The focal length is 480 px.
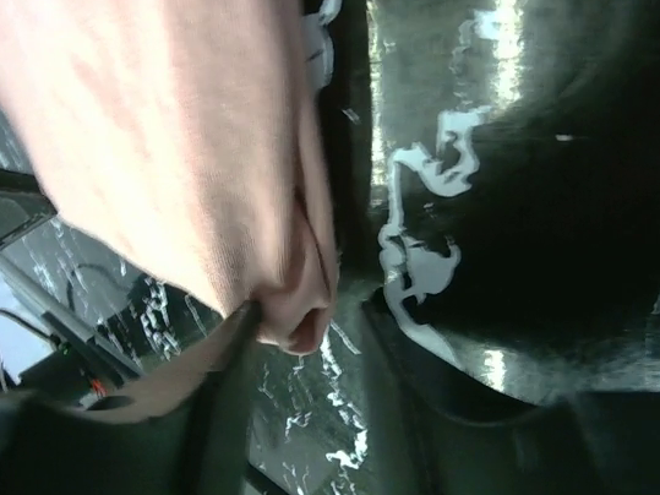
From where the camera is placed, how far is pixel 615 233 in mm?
90

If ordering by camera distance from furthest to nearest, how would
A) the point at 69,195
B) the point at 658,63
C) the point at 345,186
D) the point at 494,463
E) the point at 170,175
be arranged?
the point at 69,195
the point at 170,175
the point at 345,186
the point at 658,63
the point at 494,463

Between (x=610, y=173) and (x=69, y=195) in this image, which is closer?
(x=610, y=173)

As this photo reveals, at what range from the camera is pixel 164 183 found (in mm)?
163

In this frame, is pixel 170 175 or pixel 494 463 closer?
pixel 494 463

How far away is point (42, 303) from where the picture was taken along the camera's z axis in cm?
58.9

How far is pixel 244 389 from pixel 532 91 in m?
0.088

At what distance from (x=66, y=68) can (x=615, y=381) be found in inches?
8.09

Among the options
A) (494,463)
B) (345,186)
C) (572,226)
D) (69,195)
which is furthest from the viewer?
(69,195)

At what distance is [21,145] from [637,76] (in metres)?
0.355

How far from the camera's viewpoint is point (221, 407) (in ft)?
0.285

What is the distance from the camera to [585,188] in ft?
0.296

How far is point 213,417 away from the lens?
0.081 metres

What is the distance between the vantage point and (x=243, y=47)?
0.377 ft

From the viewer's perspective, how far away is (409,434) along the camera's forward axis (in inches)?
2.95

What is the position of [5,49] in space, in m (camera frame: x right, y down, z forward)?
(-0.153, -0.093, 0.218)

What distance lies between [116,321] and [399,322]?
0.992 feet

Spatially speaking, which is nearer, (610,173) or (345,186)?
(610,173)

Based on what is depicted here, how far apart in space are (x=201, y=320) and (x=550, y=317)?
0.614 ft

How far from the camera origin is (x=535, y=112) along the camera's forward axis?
0.089 metres

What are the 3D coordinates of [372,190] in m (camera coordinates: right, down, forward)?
(0.011, -0.015, 0.126)

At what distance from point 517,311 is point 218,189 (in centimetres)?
8.9

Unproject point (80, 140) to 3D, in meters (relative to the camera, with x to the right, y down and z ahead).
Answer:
(-0.106, -0.046, 0.200)
